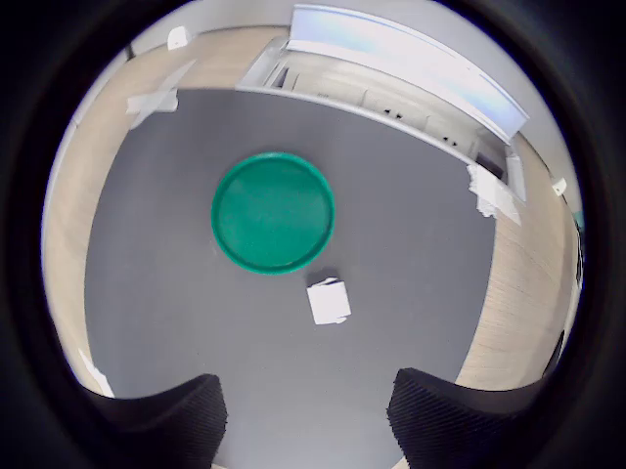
What's the depth to point (254, 300)?
18.1 cm

Point (272, 138) is how far from the camera?
19.8 cm

What's the range from the camera to point (278, 422)?
16.9 cm

what depth is point (468, 359) at
18.8 cm

Can you tell if point (342, 452) is more than 34 cm away from the camera? (yes/no)
no

how far away is point (307, 270) from the camera in this shot
18.7 cm

what is distance of point (330, 158) to the camera
19.9 cm

